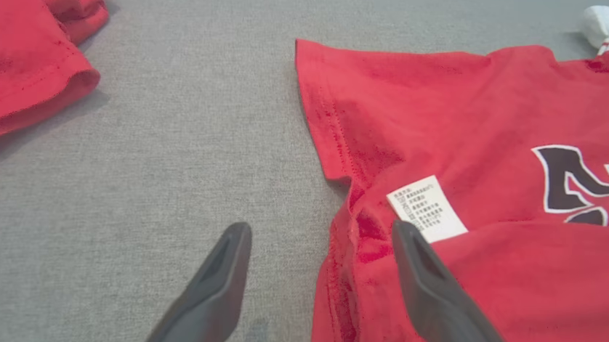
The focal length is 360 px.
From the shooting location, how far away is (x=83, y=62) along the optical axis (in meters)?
0.207

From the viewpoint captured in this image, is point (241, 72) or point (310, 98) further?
point (241, 72)

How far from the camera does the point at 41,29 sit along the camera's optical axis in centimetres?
20.6

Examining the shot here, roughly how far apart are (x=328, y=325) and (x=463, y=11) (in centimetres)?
34.7

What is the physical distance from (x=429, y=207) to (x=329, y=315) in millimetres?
65

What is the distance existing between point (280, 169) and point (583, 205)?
0.166 m

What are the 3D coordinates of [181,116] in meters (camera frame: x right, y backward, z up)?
(-0.072, -0.218, 0.032)

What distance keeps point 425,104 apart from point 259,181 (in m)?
0.120

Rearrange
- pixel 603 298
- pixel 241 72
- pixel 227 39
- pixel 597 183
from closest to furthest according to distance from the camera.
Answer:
pixel 603 298, pixel 597 183, pixel 241 72, pixel 227 39

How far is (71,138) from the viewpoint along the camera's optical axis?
20.5 centimetres

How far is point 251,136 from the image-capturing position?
21.0 cm

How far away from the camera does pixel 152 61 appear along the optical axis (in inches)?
10.14

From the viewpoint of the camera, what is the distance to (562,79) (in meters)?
0.259

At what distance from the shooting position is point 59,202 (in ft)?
0.581

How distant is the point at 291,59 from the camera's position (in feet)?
0.873

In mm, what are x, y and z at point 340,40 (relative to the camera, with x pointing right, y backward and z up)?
(29, -291, 102)

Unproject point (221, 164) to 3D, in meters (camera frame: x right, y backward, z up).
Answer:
(-0.044, -0.196, 0.003)

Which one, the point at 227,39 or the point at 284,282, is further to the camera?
the point at 227,39

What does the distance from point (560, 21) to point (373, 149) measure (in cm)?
32.8

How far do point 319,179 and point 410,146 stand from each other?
0.050m

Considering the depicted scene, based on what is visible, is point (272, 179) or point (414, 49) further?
point (414, 49)

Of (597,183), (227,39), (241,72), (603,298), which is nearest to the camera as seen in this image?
(603,298)

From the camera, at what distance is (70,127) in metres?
0.210
